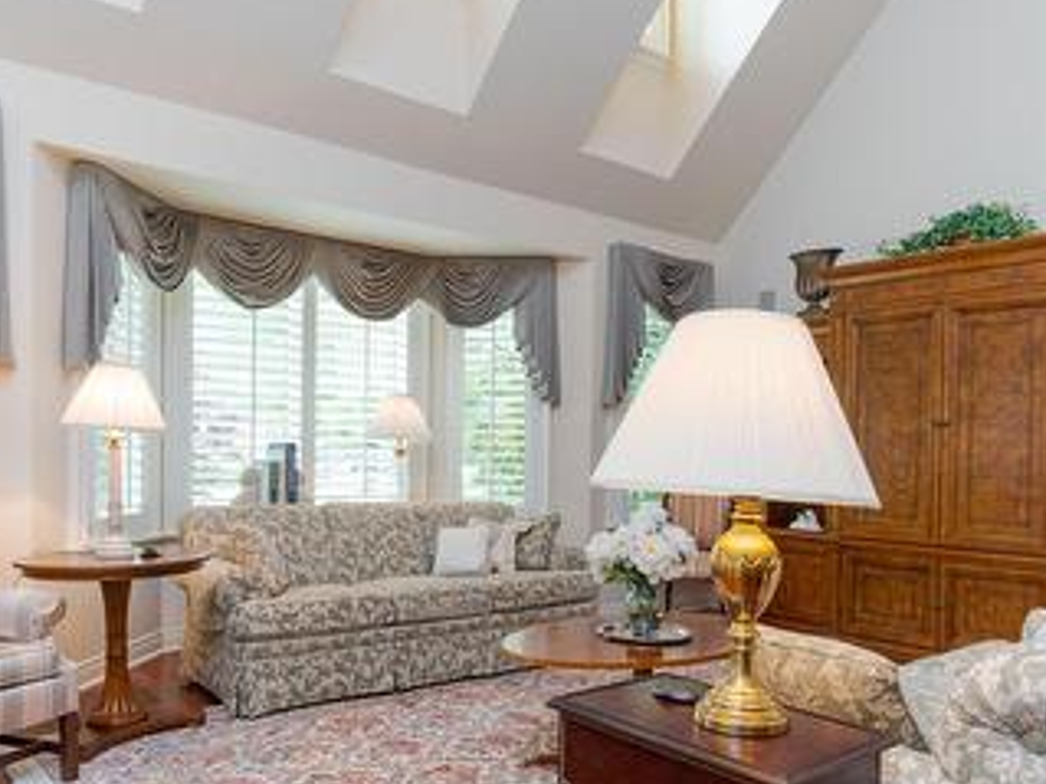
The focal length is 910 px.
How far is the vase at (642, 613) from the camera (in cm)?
332.4
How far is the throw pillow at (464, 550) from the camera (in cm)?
499.6
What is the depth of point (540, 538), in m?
5.188
